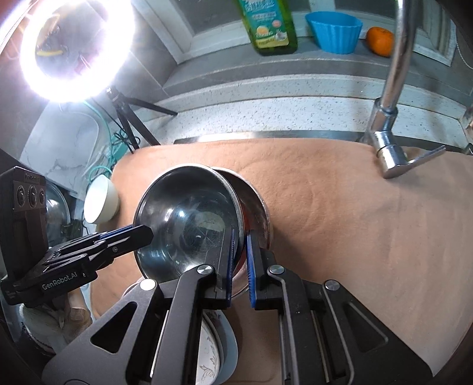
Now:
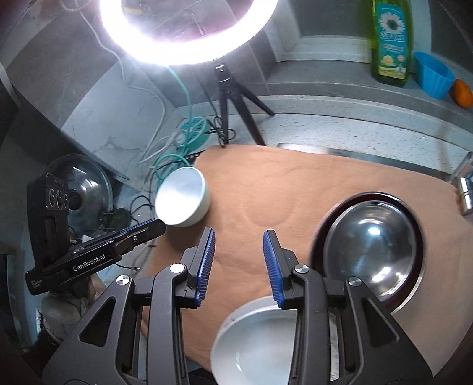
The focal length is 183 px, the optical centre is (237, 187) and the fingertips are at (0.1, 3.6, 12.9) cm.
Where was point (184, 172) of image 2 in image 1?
[97, 181]
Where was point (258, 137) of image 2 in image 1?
[151, 139]
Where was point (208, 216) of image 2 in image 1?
[120, 213]
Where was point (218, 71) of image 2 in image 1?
[109, 93]
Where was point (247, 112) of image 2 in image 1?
[139, 121]
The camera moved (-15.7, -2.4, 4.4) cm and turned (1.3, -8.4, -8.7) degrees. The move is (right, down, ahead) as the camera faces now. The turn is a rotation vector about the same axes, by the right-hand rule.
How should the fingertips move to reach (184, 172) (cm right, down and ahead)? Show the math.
Match in image 1: (97, 181)
Lens distortion: too large to triangulate
Depth by eye ≈ 32.7 cm
Right of the camera ≈ -9.8 cm
Down from the camera ≈ -2.7 cm
From the fingertips = (right, down, depth) − fingertips = (-9.8, -2.7, 32.7) − (0.1, 3.6, 12.9) = (-9.9, -6.3, 19.8) cm
Is that point where the fingertips would close? no
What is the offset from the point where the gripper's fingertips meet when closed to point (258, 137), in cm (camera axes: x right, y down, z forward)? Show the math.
Match in image 1: (151, 139)
Lens distortion: too large to triangulate
Depth by eye ≈ 33.9 cm
Right of the camera ≈ 4.0 cm
Down from the camera ≈ -9.5 cm
From the fingertips = (right, down, depth) − fingertips = (4.0, -9.5, 33.9) − (0.1, 3.6, 12.9) = (3.9, -13.1, 21.0) cm
Is that point where the fingertips would close? no
